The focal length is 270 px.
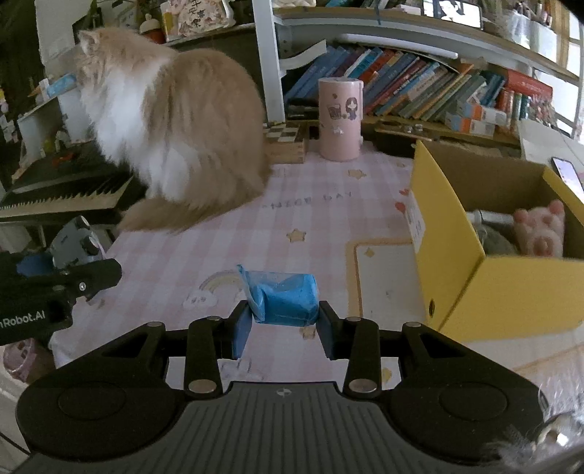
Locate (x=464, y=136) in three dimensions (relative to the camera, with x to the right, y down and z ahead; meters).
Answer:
(0.470, -0.274, 0.549)

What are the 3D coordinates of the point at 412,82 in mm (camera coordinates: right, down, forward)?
(331, -408, 549)

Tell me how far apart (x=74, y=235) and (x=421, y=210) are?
33.5cm

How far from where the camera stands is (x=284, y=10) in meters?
0.44

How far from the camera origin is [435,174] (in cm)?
24.0

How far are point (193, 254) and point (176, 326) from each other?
0.360 feet

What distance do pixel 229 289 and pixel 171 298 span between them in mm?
71

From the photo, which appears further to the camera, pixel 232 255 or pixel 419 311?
pixel 232 255

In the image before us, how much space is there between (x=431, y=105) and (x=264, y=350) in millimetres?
702

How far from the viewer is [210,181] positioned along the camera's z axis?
377 millimetres

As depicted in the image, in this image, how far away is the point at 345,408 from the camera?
0.162ft

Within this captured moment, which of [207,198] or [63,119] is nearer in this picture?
[207,198]

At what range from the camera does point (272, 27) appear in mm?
457

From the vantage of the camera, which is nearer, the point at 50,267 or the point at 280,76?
the point at 50,267

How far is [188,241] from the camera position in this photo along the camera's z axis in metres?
0.37

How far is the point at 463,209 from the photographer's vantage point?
0.18m

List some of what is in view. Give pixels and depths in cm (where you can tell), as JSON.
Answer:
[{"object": "small blue plastic-wrapped packet", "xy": [288, 298], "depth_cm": 13.3}, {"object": "worktop", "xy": [328, 204], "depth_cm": 40.4}, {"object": "pink plush paw", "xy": [540, 229]}, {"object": "pink cylindrical container", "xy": [339, 120], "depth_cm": 46.1}, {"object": "yellow cardboard box", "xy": [474, 276], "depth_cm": 15.4}]

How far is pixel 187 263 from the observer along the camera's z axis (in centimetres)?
33.5
